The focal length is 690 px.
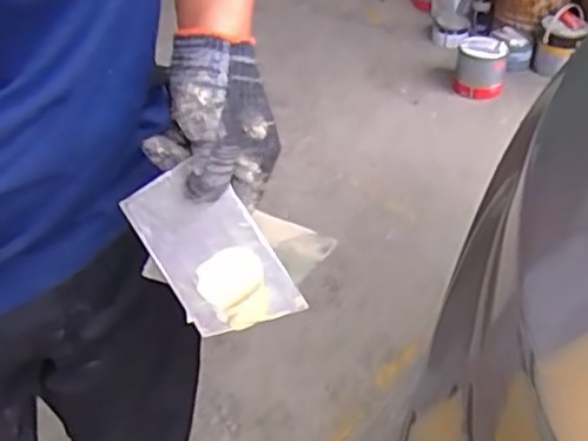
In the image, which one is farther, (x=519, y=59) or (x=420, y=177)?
(x=519, y=59)

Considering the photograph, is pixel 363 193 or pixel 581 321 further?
pixel 363 193

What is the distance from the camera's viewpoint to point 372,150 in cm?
200.0

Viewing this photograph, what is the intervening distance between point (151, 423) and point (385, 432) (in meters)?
0.65

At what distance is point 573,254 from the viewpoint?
0.983 feet

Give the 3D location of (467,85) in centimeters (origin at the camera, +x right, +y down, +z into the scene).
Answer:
(53.6, -41.7, 211.6)

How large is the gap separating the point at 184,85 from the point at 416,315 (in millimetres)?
1250

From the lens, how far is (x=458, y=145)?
6.487ft

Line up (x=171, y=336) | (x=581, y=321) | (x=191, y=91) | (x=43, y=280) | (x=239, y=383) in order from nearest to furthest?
1. (x=581, y=321)
2. (x=191, y=91)
3. (x=43, y=280)
4. (x=171, y=336)
5. (x=239, y=383)

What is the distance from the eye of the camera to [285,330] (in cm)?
149.4

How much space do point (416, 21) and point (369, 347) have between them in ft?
4.48

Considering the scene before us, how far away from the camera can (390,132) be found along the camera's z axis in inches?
80.69

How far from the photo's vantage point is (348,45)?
7.764 ft

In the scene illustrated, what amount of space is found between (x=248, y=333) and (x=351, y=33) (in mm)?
1313

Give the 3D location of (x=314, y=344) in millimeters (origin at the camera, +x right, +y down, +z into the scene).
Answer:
(43, 267, 1500)

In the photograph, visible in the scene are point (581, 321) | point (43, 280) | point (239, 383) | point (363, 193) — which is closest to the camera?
point (581, 321)

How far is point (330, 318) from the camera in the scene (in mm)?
1568

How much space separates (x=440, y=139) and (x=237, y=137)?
162.7 cm

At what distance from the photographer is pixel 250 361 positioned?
4.787ft

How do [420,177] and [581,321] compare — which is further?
[420,177]

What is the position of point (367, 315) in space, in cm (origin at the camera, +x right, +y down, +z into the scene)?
(16.9, 21.8, 160.1)

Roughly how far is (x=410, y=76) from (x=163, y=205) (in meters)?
1.84

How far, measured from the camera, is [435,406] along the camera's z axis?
0.38m
